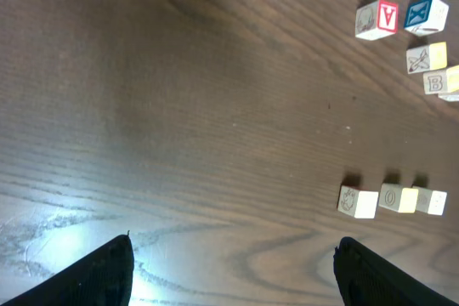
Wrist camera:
### If we only count the gripper's forward direction, how far is the white block at (432,198) from the fingertips? Tell me briefly.
Estimated 22.2 cm.

### depth from camera for the white green-marked wooden cube at (358,201)
Tell me briefly.
30.3 cm from the camera.

### What's the horizontal offset of the white green-marked wooden cube at (358,201) from the tool tip in this view? Tell me briefly.
Around 13.6 cm to the right.

